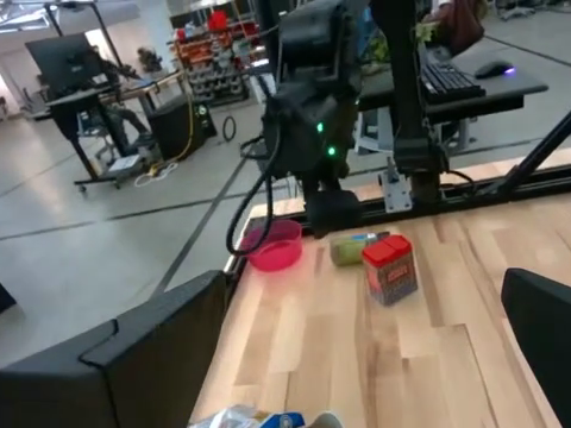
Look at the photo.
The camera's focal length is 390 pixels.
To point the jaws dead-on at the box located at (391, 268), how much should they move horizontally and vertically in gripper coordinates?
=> Right 0.075 meters, down 0.192 meters.
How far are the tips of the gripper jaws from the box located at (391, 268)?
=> 0.433 meters.
